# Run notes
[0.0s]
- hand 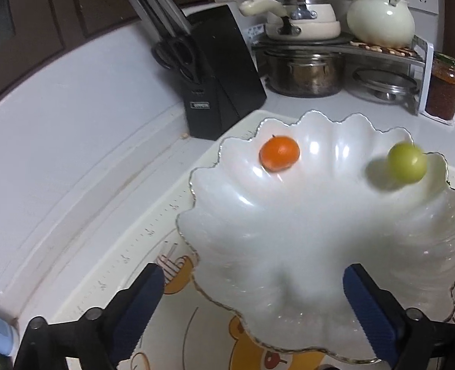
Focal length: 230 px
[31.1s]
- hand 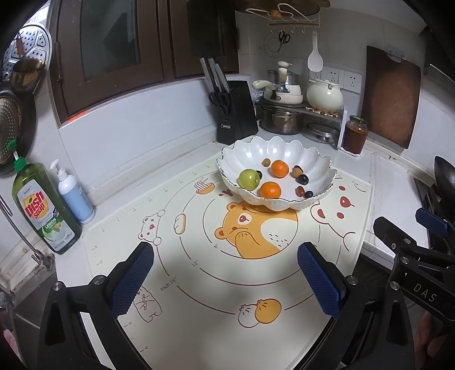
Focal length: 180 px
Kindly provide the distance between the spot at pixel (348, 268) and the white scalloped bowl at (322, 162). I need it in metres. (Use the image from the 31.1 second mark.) Approximately 0.276 m.
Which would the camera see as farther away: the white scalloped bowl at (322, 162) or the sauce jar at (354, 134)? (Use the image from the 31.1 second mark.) The sauce jar is the farther one.
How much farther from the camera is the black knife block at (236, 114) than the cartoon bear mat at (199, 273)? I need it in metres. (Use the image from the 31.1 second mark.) I'd say 0.284 m.
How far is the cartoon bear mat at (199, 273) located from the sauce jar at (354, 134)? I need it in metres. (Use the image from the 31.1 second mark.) Best guess: 0.689 m.
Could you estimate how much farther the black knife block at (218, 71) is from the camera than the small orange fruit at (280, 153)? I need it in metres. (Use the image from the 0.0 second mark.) Looks like 0.075 m.
